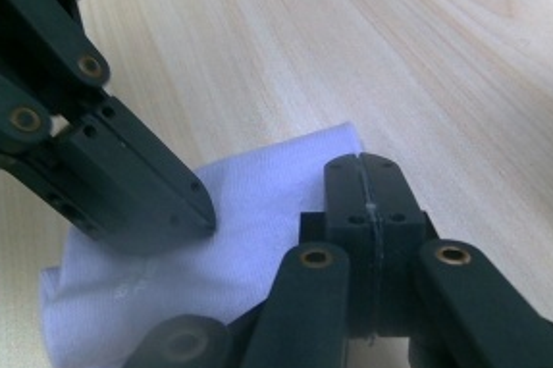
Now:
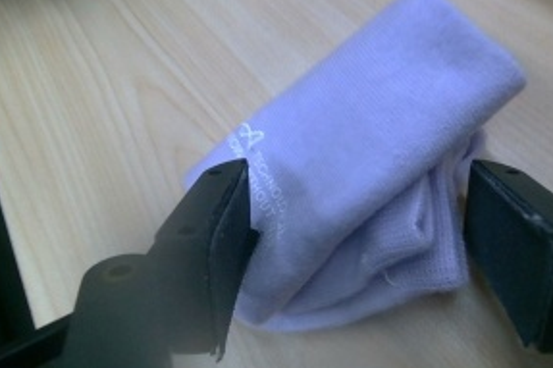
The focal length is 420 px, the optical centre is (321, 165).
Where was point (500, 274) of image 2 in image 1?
on the gripper
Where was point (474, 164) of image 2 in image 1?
on the gripper
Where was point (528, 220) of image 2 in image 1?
on the gripper
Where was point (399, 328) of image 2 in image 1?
out of view
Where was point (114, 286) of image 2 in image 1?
on the gripper
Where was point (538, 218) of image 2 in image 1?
on the gripper
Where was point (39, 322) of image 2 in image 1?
out of view
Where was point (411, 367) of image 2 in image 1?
out of view
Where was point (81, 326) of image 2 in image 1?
on the gripper
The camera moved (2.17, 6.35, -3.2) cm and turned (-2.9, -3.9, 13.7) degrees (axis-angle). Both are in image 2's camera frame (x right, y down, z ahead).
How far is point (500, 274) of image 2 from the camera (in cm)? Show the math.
In image 1: it moves with the camera, so can't triangulate
Estimated depth: about 8.0 cm
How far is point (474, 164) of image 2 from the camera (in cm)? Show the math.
In image 1: it moves with the camera, so can't triangulate
Estimated depth: about 8.9 cm
